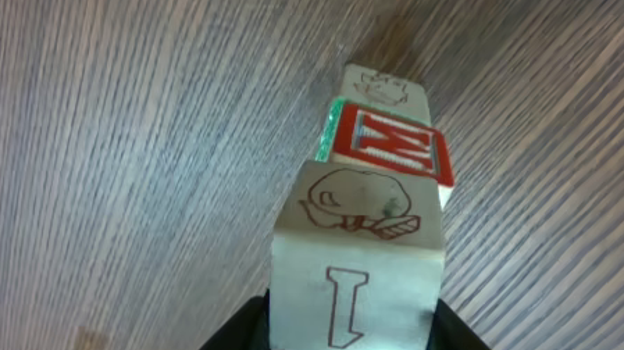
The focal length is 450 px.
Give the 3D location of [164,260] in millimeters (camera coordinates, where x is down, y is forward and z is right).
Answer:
(40, 219, -68)

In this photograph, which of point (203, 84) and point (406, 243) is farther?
point (203, 84)

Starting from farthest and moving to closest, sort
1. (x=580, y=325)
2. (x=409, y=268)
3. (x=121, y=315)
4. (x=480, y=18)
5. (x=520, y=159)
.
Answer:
(x=121, y=315) > (x=580, y=325) > (x=520, y=159) > (x=480, y=18) > (x=409, y=268)

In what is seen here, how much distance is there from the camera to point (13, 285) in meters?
0.248

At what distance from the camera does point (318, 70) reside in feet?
0.511

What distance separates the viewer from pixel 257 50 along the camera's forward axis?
0.156m

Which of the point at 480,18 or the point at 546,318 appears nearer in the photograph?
the point at 480,18

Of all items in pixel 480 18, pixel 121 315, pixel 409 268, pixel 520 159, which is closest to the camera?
pixel 409 268

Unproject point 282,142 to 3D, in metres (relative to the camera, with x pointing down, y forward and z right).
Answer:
(-0.013, 0.174, -0.011)

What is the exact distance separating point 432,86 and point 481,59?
1.8 cm

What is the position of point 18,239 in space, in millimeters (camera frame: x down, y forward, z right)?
(31, 228, -140)

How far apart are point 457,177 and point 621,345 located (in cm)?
12.5

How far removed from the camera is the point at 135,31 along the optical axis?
0.160m

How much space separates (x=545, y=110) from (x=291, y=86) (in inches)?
3.52

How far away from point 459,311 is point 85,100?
7.20 inches

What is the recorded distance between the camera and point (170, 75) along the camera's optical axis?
0.547 ft

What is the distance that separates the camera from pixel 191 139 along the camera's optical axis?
0.180 metres

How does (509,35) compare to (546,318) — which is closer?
(509,35)

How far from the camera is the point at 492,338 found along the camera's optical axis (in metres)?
0.213

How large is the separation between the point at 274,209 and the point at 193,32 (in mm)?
77

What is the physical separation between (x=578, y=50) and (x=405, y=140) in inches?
2.84

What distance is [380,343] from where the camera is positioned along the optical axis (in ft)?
0.292

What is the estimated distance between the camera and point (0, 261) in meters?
0.239
